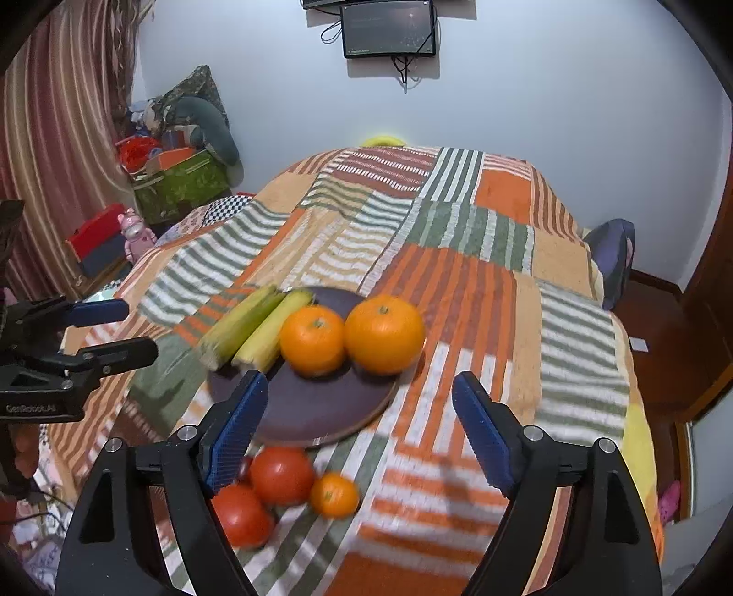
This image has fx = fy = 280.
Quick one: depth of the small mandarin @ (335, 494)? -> I'd estimate 154 millimeters.
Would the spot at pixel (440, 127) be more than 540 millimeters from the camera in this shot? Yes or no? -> Yes.
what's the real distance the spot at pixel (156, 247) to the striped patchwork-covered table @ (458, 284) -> Close to 483 millimeters.
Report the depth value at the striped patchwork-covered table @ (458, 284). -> About 323 millimeters from the camera.
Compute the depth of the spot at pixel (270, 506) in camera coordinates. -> Its depth is about 164 millimeters.
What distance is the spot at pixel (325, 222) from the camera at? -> 424 millimeters.
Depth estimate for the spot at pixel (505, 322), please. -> That's 277 millimeters.
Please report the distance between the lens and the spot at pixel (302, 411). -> It's roughly 229 millimeters from the lens.
